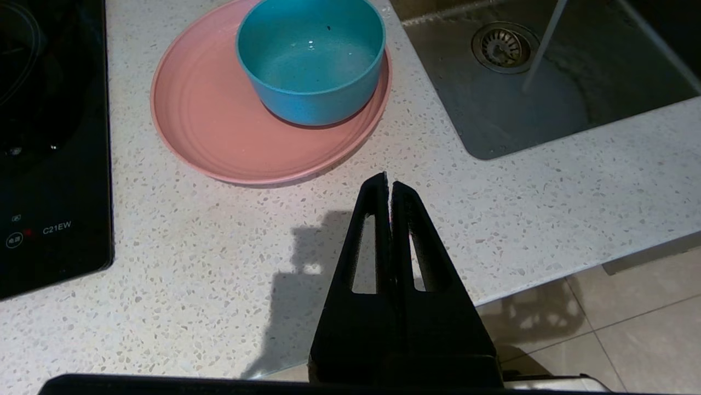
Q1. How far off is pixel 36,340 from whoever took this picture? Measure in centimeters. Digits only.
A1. 25.2

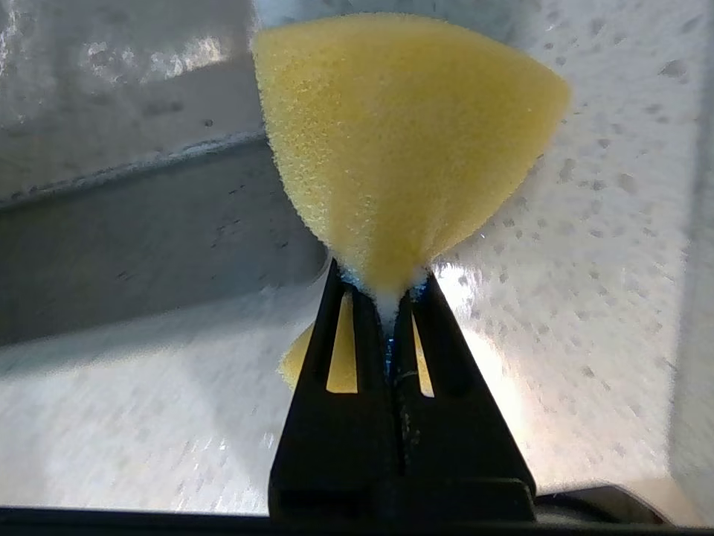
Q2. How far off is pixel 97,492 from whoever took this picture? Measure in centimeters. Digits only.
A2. 19.2

